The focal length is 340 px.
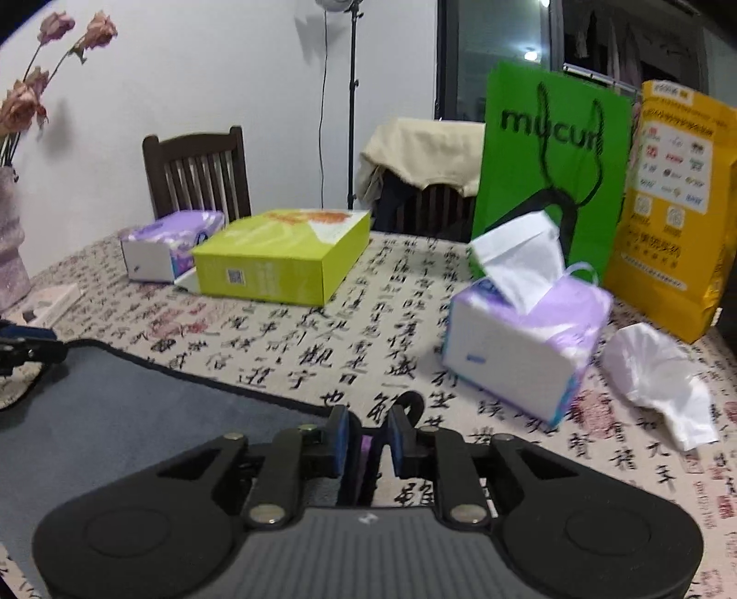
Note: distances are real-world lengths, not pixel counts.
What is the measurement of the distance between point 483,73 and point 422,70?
0.354m

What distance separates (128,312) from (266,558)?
1.269 ft

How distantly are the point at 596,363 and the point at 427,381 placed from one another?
166mm

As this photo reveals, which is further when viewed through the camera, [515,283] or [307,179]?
[307,179]

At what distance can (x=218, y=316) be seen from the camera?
0.317 m

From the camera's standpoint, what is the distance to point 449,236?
1.231 m

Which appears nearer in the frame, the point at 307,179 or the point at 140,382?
the point at 140,382

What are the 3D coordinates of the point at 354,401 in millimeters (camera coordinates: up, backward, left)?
(-47, -227, 11)

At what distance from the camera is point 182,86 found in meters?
0.705

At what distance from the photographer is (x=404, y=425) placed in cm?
10.5

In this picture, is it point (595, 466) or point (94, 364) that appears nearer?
point (595, 466)

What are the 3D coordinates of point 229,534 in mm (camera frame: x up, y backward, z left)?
(-34, -47, 24)

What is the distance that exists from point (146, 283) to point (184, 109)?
2.442ft

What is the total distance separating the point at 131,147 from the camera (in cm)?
63.1

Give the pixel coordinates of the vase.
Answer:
(12,244)

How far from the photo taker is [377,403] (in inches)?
8.85

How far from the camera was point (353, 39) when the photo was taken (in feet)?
3.787

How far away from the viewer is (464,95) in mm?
1481
